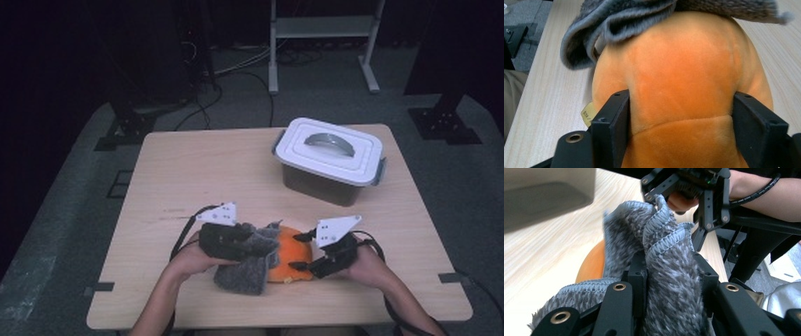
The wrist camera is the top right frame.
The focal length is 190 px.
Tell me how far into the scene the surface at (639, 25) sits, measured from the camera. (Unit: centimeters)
9.3 cm.
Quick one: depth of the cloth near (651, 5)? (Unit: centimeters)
9.0 cm.
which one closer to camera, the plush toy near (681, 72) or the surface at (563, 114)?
The plush toy near (681, 72).
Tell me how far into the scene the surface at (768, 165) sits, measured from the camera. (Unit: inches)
2.6 in.
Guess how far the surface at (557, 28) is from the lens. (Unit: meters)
0.250 m.
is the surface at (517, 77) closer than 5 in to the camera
No.
